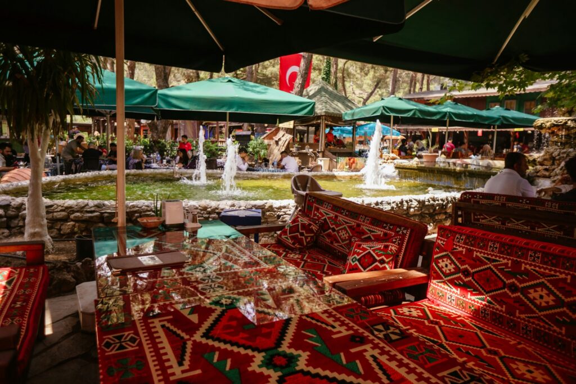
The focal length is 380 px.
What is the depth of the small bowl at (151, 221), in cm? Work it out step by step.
Edges: (138, 221), (162, 219)
Actual span ≈ 19.7 cm
Span in pixels = √((162 − 138)² + (221 − 219)²) = 24 px
Distance from the camera = focal length × actual span / span in pixels = 380 × 19.7 / 24 = 311.9 cm
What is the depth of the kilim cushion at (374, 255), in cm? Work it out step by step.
Edges: (347, 257), (395, 257)
Actual span ≈ 34.1 cm
Span in pixels = 395 − 347 = 48 px
Distance from the camera = focal length × actual span / span in pixels = 380 × 34.1 / 48 = 270.0 cm
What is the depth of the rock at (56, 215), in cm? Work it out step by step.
Edges: (47, 216), (69, 216)
Actual span ≈ 28.6 cm
Span in pixels = 69 − 47 = 22 px
Distance from the camera = focal length × actual span / span in pixels = 380 × 28.6 / 22 = 494.0 cm
